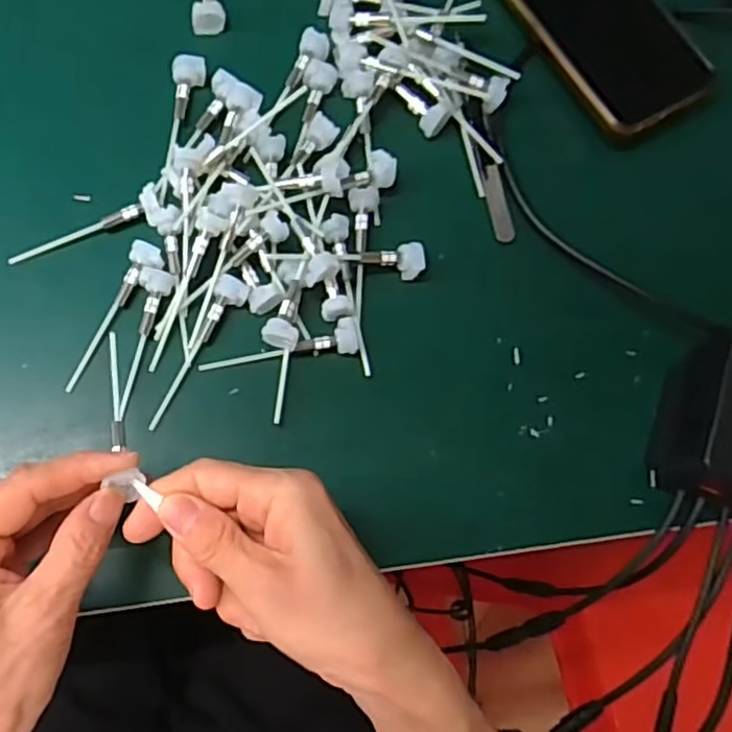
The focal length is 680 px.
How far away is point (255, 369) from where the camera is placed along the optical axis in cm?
36.6

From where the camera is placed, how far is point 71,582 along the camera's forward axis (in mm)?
240

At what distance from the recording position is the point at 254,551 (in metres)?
0.252

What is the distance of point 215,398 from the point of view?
1.177 feet

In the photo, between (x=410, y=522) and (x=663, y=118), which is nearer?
(x=410, y=522)

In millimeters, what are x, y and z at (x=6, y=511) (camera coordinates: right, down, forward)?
(-136, 55, 235)

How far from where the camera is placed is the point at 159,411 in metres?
0.348

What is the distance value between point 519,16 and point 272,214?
203 mm

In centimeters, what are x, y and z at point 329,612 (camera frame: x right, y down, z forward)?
(-1.4, 9.0, 24.1)

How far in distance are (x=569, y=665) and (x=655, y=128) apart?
0.490m

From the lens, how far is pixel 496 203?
1.408ft

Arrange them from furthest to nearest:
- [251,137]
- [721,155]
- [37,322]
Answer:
[721,155], [251,137], [37,322]

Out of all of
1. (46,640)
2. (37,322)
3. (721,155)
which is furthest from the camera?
(721,155)

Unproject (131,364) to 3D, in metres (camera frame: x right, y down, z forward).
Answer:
(-0.125, 0.000, 0.349)

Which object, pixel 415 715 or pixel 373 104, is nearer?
pixel 415 715

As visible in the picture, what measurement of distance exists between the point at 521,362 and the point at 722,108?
0.311m

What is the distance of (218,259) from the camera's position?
0.365 metres

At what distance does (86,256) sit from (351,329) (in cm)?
15.0

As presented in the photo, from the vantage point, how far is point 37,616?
0.752ft

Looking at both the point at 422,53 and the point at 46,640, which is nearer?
the point at 46,640

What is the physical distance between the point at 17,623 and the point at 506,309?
0.306 metres

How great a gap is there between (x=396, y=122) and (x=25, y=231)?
8.82 inches

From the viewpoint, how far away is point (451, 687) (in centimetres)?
25.4
